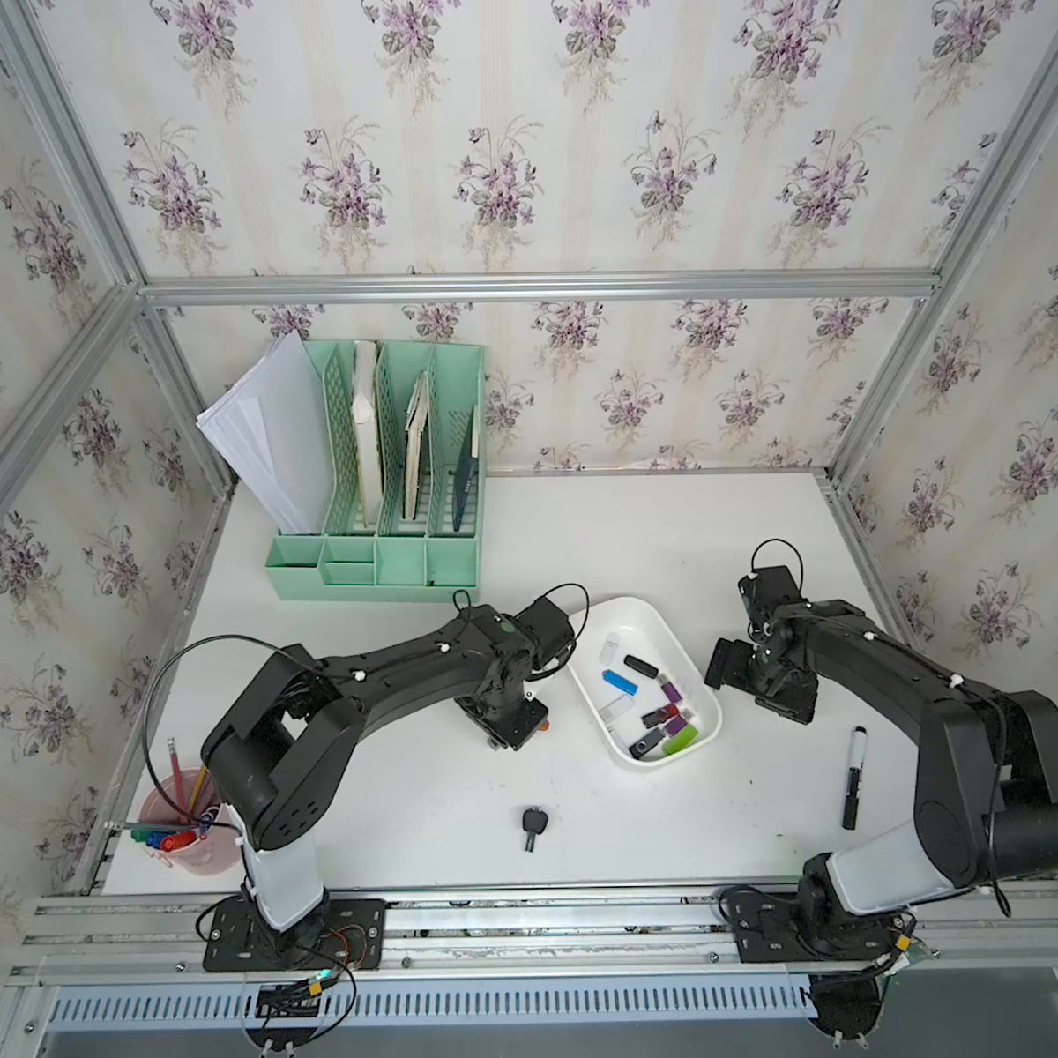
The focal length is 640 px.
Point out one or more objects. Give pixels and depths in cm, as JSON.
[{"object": "beige notebook in organizer", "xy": [415, 460], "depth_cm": 104.3}, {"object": "white paper stack", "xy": [271, 425], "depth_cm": 96.5}, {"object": "green desk file organizer", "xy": [406, 418], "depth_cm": 100.8}, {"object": "white book in organizer", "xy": [364, 409], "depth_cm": 94.1}, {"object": "black car key", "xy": [533, 821], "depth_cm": 79.5}]
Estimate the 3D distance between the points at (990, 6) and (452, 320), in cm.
76.4
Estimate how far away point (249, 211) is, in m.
0.895
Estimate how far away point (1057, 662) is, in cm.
80.6
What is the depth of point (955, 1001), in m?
0.716
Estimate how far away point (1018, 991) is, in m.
0.721
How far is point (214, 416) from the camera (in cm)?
90.3
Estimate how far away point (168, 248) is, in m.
0.930
